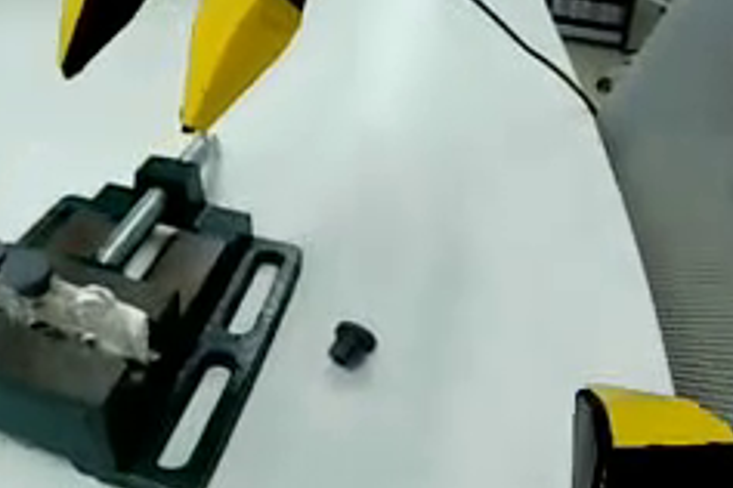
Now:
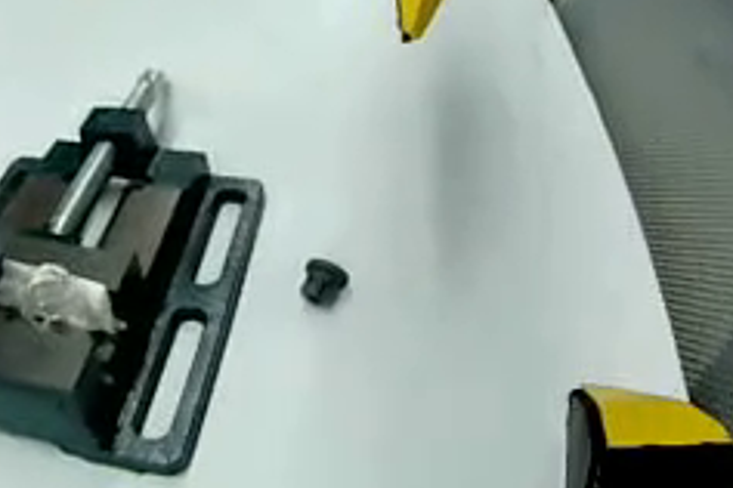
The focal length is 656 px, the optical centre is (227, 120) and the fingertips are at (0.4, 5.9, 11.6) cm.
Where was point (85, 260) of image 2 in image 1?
[128, 289]
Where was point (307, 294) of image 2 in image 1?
[335, 355]
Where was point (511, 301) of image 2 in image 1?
[529, 379]
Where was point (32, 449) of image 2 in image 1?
[48, 463]
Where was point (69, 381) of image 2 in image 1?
[98, 398]
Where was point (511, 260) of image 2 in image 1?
[530, 337]
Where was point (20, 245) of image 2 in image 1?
[67, 266]
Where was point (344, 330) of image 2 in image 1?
[368, 390]
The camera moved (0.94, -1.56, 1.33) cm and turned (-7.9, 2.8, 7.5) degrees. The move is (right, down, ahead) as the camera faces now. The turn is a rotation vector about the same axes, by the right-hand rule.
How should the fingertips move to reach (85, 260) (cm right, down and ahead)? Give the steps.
In image 1: (128, 289)
Lens distortion: small
With the camera's turn undone = (128, 289) rotated by (7.9, -2.8, -7.5) degrees = (115, 210)
Disparity in y = 210 - 260 = -50 px
Pixels from centre = 210 - 120 = 90 px
Depth = (focal length * move down - pixels from centre * move ahead) / disparity = (656 * (-1.56) - 90 * 1.33) / (-50) = (-1023.36 - 119.7) / (-50) = -1143.06 / (-50) = 22.9 cm
Right of the camera: about -5.1 cm
Down from the camera: about 5.1 cm
Offset = (right, down, depth) - fingertips = (-5.1, 5.1, 22.9) - (0.4, 5.9, 11.6) = (-5.5, -0.8, 11.3) cm
Would the fingertips close on that exact spot? no
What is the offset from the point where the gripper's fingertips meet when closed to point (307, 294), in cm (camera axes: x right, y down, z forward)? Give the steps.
In image 1: (335, 355)
Lens distortion: too large to triangulate
Depth by eye: about 25.5 cm
Right of the camera: about 3.2 cm
Down from the camera: about 7.0 cm
Offset = (right, down, depth) - fingertips = (3.2, 7.0, 25.5) - (0.4, 5.9, 11.6) = (2.8, 1.1, 13.9) cm
Would the fingertips close on that exact spot? no
